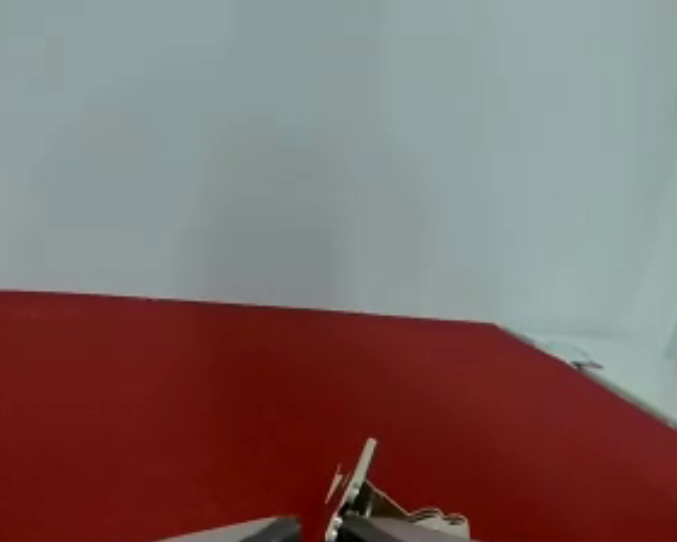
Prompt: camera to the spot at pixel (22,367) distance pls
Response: ~8.8in

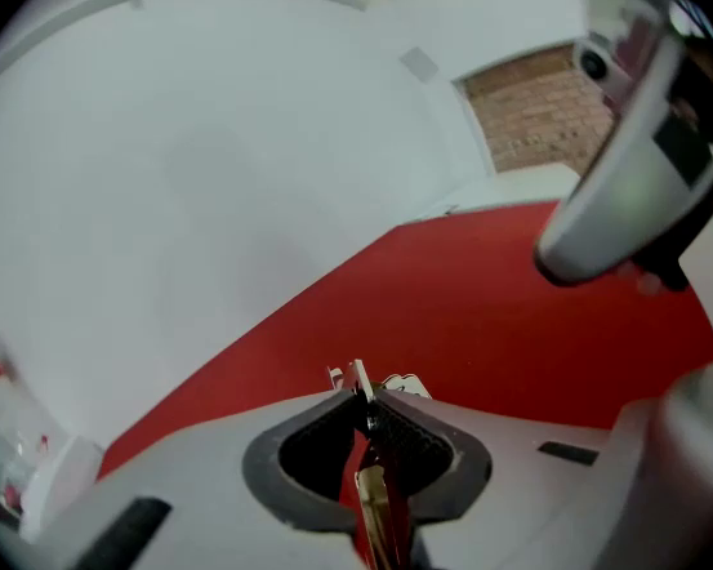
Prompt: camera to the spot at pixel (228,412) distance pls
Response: ~8.2in

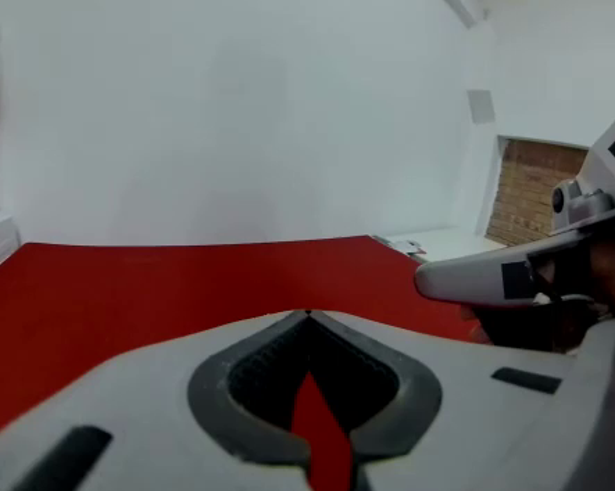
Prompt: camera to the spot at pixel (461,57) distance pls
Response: ~29.4in

